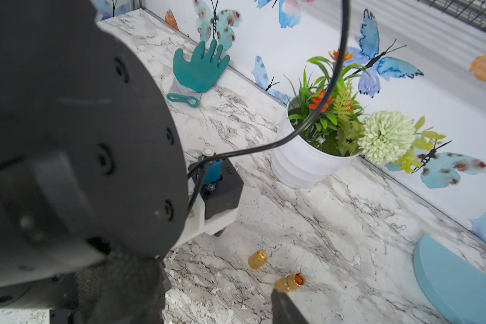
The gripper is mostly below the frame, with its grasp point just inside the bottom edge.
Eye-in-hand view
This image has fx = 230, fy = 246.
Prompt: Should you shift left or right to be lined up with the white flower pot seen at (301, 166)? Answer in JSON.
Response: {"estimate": "right"}

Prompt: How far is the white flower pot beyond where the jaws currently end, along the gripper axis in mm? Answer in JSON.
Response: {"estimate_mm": 261}

